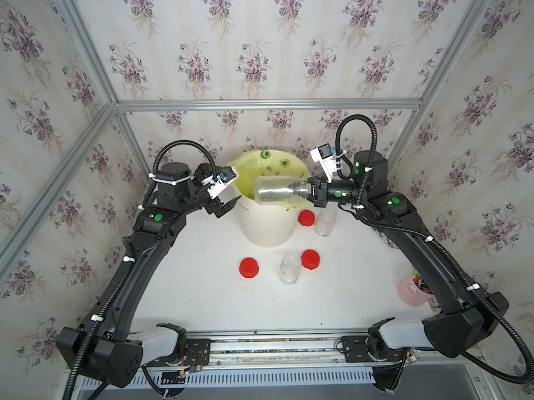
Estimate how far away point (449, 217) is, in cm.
88.3
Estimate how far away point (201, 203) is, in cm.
59.4
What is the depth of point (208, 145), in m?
1.141
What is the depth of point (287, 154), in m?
0.885
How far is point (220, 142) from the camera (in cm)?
113.7
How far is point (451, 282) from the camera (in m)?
0.423
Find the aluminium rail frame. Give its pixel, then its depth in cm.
(288, 356), 74.2 cm
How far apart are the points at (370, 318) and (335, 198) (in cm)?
48.8
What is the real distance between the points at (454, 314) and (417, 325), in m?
0.135
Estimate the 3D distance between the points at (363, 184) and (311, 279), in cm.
50.1
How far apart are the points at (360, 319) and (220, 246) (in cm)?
57.0
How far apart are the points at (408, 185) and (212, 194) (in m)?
0.901
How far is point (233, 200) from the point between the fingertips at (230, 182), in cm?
7.7
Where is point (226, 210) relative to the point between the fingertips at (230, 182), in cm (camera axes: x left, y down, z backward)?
0.2, 7.5, 6.5
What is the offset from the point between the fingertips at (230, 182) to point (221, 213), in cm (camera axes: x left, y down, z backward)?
1.7, 8.5, 5.1
